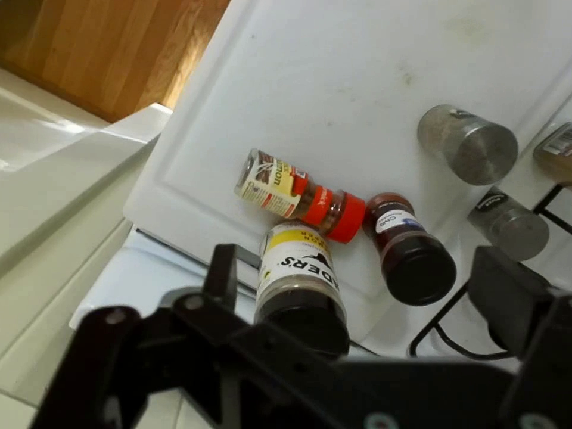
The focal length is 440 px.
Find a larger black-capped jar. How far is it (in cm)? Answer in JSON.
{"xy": [300, 267], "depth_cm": 32.7}
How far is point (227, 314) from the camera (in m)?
0.110
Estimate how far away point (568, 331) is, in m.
0.098
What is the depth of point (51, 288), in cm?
43.3
